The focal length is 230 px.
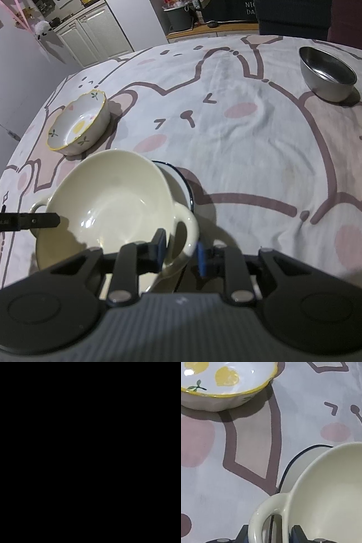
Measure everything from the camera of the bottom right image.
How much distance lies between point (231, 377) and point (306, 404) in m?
0.102

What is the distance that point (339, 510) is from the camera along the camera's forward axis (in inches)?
8.32

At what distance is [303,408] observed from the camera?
0.294m

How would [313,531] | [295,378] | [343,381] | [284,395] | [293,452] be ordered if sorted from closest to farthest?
[313,531], [293,452], [284,395], [295,378], [343,381]

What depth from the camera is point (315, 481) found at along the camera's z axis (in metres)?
0.191

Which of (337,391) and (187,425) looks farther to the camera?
(337,391)

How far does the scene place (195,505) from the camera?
0.194 metres

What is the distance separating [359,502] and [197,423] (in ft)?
0.613

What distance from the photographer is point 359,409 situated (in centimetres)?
33.6

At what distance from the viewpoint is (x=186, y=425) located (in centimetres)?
22.8

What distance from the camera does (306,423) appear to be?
283 mm

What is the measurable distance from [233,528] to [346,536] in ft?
0.361

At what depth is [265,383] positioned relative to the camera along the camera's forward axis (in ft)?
0.764

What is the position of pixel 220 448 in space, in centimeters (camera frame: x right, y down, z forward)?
(-5.2, -0.4, 22.9)

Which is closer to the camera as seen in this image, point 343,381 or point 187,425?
point 187,425

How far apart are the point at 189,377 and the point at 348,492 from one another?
0.714ft

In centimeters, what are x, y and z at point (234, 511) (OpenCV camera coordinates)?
(-3.4, 5.3, 20.4)

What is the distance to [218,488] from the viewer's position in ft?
0.685

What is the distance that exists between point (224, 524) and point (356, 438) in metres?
0.209

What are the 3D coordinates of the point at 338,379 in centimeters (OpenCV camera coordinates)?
(10.9, -12.2, 35.6)

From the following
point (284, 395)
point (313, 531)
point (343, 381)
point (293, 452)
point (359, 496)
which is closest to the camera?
point (313, 531)

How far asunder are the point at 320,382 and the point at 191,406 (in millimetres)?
199
